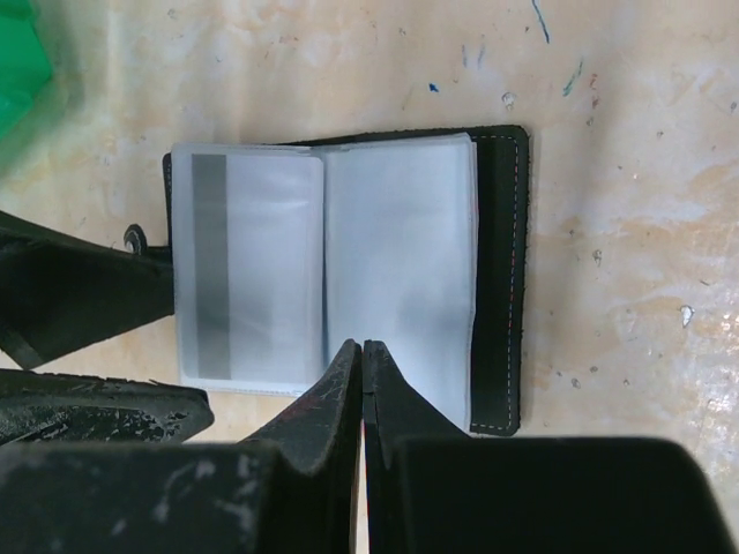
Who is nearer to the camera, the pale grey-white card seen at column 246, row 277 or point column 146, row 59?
the pale grey-white card seen at column 246, row 277
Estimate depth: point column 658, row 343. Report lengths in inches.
5.9 in
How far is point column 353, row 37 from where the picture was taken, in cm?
17.7 cm
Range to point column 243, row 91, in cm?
20.2 cm
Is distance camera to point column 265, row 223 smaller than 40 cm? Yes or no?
yes
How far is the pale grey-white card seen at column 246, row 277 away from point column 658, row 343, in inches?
5.5 in
